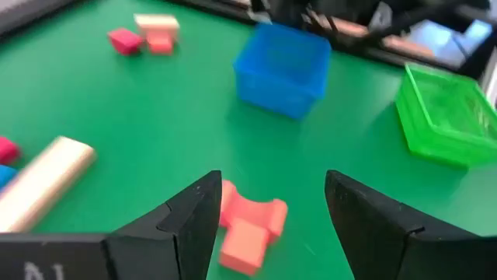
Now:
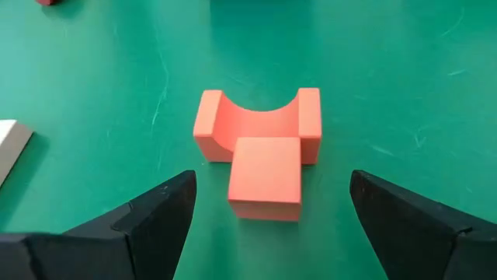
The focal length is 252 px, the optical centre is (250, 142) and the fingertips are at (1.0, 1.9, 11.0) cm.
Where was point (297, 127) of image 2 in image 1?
[268, 222]
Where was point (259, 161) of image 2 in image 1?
[244, 237]
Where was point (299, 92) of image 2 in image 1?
[274, 200]
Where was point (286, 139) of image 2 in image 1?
[260, 227]
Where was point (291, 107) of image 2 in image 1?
[268, 210]
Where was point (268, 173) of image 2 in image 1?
[247, 246]
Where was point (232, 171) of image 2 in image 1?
[227, 236]
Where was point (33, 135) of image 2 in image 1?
[95, 159]
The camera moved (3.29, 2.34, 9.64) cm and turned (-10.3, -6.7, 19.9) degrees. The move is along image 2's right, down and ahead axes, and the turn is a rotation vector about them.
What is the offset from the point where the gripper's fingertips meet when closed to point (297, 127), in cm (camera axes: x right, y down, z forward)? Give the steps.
In image 1: (268, 222)
Lens distortion: small
With the camera's turn undone = (268, 222) rotated by (10.3, 6.7, -19.9) degrees = (315, 161)
Parallax in y = 161 - 127 = 34 px
Pixels from centre = 161 - 142 = 19 px
Depth = (focal length × move down - pixels from centre × move ahead) / parallax = (252 × 2.34 - 19 × 9.64) / 34 = (589.68 - 183.16) / 34 = 406.52 / 34 = 12.0 cm
Right of the camera = (x - centre x) × depth / focal length = (297 - 250) × 12.0 / 252 = 2.2 cm
Down from the camera = (y - centre y) × depth / focal length = (127 - 142) × 12.0 / 252 = -0.7 cm
Offset = (right, down, depth) - fingertips = (2.2, -0.7, 12.0) - (1.0, 1.9, 11.0) = (1.2, -2.6, 1.0) cm
Is that point where the fingertips would close? no
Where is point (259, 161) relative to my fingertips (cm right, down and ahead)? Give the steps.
In image 1: (244, 237)
Lens distortion: small
With the camera's turn undone = (244, 237) rotated by (10.3, 6.7, -19.9) degrees = (297, 181)
Parallax in x = 297 - 259 = 38 px
Pixels from centre = 297 - 250 = 47 px
Depth = (focal length × move right - pixels from centre × move ahead) / parallax = (252 × 3.29 - 47 × 9.64) / 38 = (829.08 - 453.08) / 38 = 376 / 38 = 9.9 cm
Right of the camera = (x - centre x) × depth / focal length = (259 - 250) × 9.9 / 252 = 0.4 cm
Down from the camera = (y - centre y) × depth / focal length = (161 - 142) × 9.9 / 252 = 0.7 cm
Offset = (right, down, depth) - fingertips = (0.4, 0.7, 9.9) - (1.0, 1.9, 11.0) = (-0.6, -1.2, -1.1) cm
Is that point where the fingertips would close? maybe
